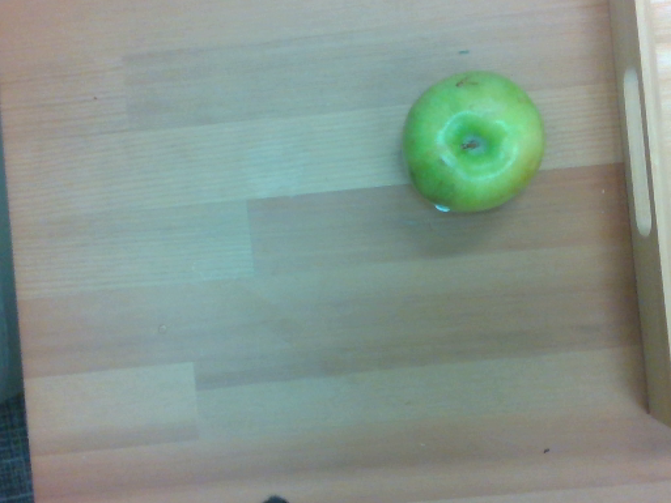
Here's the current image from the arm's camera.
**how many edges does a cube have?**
a cube has 12 edges.

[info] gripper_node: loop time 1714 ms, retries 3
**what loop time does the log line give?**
the loop time is 1714 ms.

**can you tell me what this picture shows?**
a green apple sits on a wooden surface made of joined strips, with a piece of wood with a slot in it along the right side.

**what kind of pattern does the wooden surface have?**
joined strips with visible grain

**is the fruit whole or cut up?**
whole

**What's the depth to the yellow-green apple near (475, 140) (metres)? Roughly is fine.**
Close to 0.36 m.

